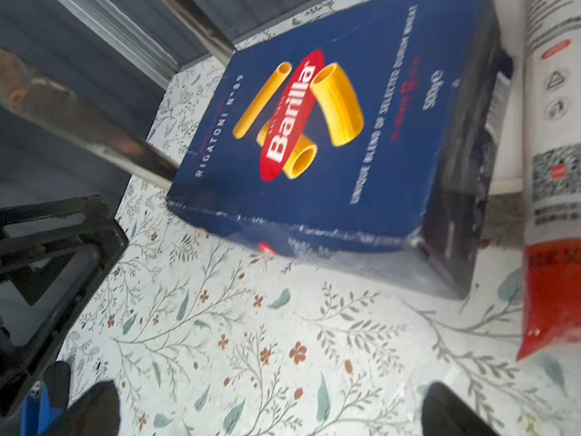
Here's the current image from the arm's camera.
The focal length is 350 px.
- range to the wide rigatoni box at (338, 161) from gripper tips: 112 millimeters
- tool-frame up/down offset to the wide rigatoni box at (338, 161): 25 millimeters up
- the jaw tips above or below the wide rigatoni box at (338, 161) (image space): below
